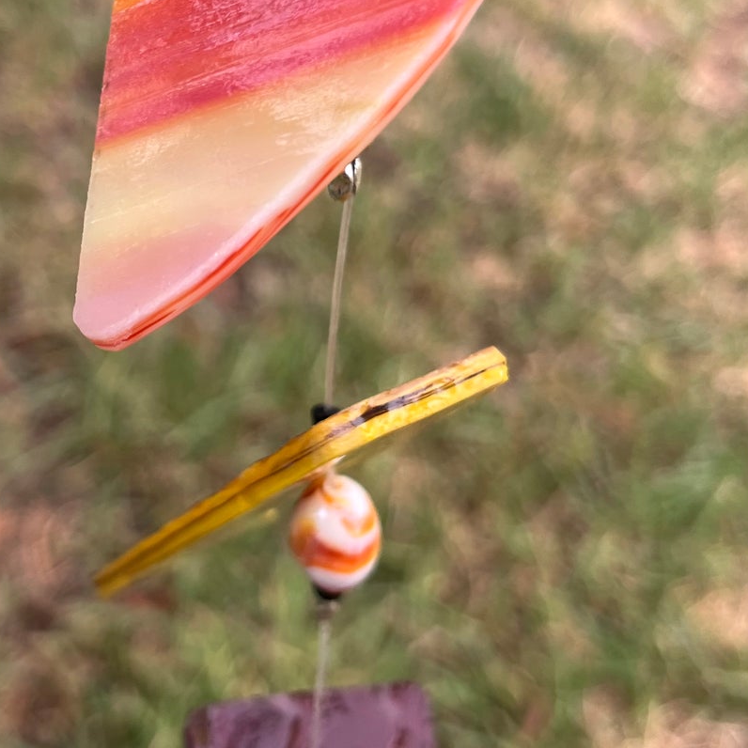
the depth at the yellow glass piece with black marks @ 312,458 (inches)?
9.1 in.
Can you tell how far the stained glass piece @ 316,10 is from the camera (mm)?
215 mm.
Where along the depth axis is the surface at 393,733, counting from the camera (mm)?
293 mm.
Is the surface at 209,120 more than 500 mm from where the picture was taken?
No.
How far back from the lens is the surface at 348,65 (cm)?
20.7 cm.
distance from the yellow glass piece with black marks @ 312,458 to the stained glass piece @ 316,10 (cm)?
4.7 cm.
